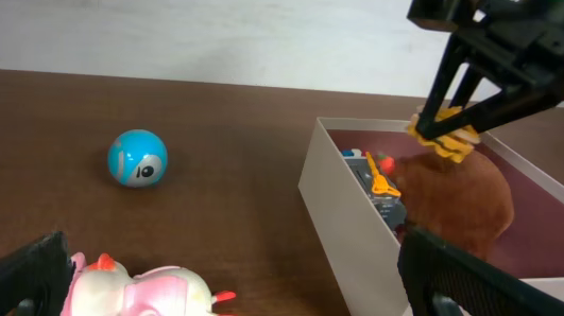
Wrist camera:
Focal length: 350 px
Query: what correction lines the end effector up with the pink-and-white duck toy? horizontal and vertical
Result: Left: 44 millimeters, down: 112 millimeters
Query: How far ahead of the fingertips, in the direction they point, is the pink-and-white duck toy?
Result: 73 millimeters
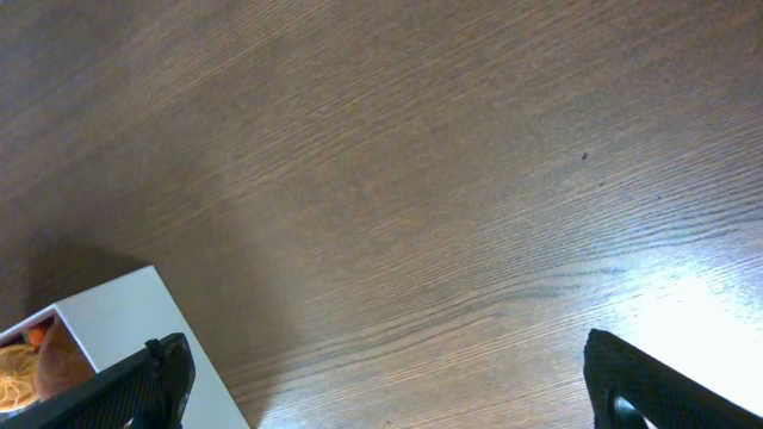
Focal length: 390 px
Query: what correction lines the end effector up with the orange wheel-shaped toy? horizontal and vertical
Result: Left: 293 millimeters, down: 199 millimeters
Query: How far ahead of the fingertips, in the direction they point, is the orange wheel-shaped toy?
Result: 150 millimeters
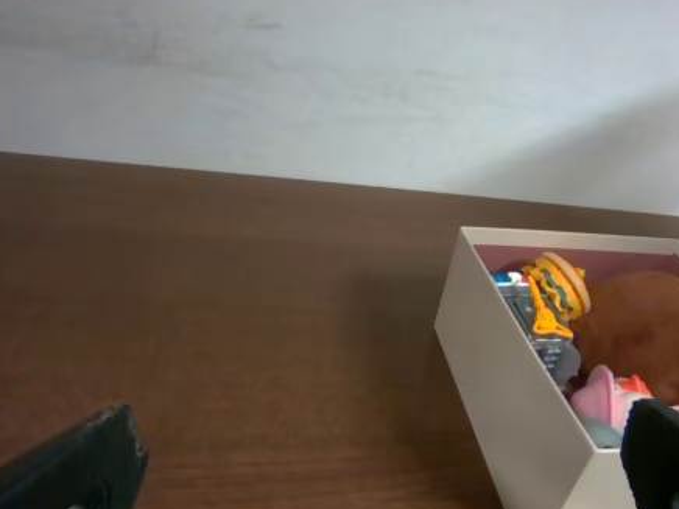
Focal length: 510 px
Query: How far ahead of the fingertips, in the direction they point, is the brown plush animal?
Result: 204 millimeters
